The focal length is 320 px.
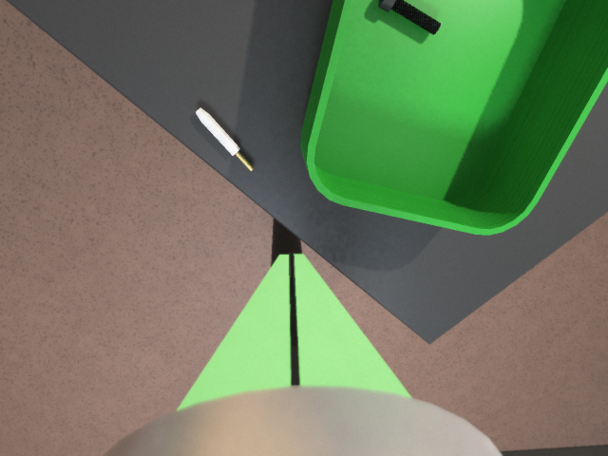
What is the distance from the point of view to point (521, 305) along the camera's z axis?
1390 mm

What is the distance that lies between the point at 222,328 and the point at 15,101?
1024mm

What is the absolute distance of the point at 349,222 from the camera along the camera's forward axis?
278mm

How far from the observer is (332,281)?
49.95 inches

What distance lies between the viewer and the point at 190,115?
23.3 cm

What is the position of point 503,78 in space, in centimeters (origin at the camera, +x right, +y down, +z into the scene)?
(14.9, -11.1, 23.4)

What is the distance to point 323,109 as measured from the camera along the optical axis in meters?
0.178

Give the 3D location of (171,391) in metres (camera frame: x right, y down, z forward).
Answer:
(-0.614, 0.759, 1.459)

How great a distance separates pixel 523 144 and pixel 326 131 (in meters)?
0.143

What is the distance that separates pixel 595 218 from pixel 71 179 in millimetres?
1277

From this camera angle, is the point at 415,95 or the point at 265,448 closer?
the point at 265,448

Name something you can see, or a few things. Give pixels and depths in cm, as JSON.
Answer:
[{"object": "bolt", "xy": [410, 14], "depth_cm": 20.6}, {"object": "plug", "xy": [222, 136], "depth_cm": 23.3}, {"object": "bin", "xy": [452, 106], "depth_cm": 24.0}]

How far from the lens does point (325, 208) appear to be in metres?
0.271

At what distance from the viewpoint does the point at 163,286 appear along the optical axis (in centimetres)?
122.3

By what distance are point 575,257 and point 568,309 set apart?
0.908 ft

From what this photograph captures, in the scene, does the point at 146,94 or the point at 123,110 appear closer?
the point at 146,94

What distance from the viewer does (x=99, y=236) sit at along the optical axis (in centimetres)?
111.9

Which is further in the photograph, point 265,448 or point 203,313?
point 203,313
